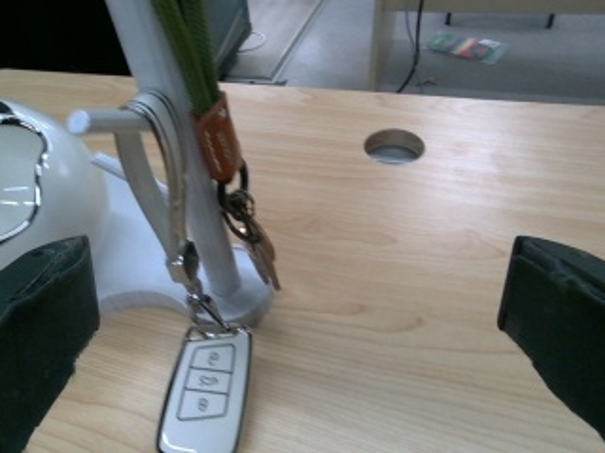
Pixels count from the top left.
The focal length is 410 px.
Q1. How far away does point (263, 310) sit from the point where this was shot in m?
A1. 0.247

Q2. Give the depth of point (518, 180) relative to the camera. (in m)
A2. 0.318

Q3. How far away from the viewer does point (517, 33) sit in m?
A3. 1.630

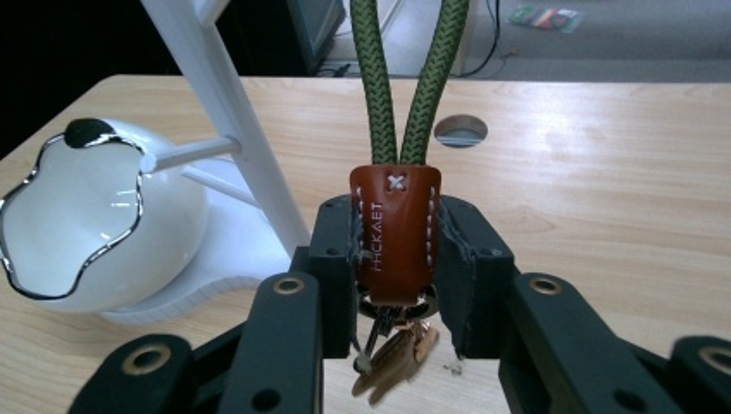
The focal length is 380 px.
Q4. How far away does point (487, 114) sit from the point where this was shot in m?
A4. 0.360

Q5. Give the depth of point (409, 85) relative to the camera. (in m)
A5. 0.411

Q6. How far away from the viewer does point (509, 337) sit in m?
A6. 0.074

